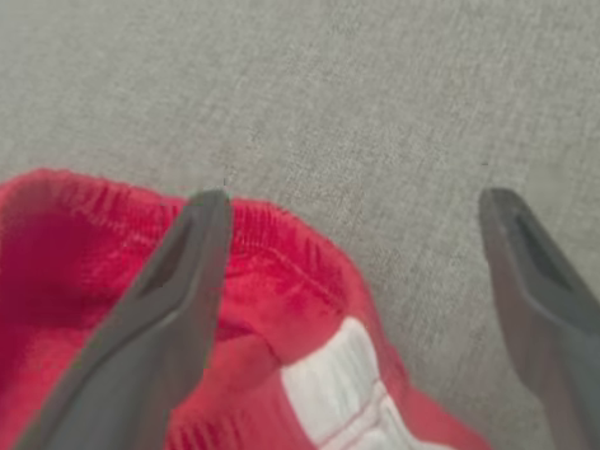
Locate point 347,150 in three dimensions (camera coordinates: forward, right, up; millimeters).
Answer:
(185, 14, 22)

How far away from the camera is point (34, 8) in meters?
0.277

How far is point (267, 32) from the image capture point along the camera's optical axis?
213 millimetres

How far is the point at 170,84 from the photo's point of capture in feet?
0.726

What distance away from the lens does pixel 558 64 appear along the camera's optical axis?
17.0 centimetres

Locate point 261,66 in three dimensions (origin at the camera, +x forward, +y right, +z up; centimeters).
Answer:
(20.8, -1.3, 5.3)

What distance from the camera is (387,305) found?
0.541 ft

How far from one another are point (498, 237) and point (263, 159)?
0.112m

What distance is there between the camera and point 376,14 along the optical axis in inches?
7.81

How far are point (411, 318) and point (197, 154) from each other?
0.089m

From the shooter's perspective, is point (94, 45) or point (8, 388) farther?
point (94, 45)

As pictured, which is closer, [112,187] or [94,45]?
[112,187]

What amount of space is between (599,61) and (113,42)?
175 millimetres

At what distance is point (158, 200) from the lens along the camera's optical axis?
172mm

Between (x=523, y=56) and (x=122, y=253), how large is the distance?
12.6 centimetres

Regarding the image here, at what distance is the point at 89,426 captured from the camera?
0.225 feet

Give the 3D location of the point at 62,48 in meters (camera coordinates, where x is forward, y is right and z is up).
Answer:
(0.255, -0.095, 0.071)

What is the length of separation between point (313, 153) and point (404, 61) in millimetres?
40

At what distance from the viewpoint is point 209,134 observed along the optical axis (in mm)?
206

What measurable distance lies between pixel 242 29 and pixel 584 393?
181mm
